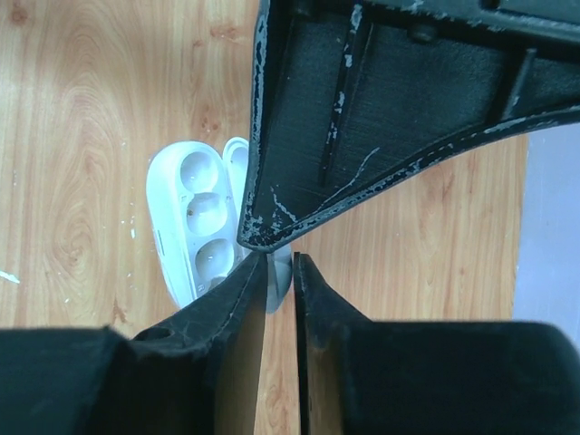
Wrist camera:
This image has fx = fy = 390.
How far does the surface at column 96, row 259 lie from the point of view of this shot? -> Approximately 0.346 m.
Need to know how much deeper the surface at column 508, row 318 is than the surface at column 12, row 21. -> Estimated 0.222 m.
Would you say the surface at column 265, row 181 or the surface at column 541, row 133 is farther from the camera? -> The surface at column 541, row 133 is the farther one.
